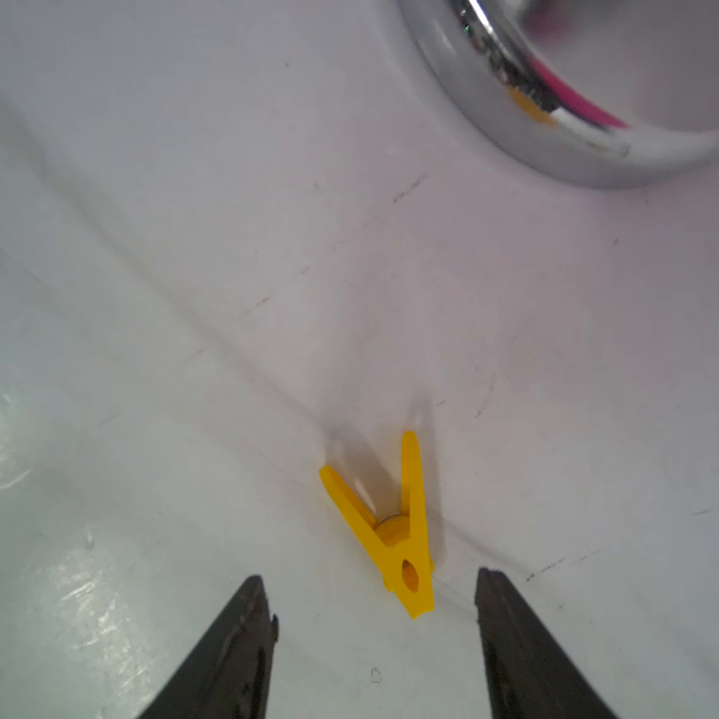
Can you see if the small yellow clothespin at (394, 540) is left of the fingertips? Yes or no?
No
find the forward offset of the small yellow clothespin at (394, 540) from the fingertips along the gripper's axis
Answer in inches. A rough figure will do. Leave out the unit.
1
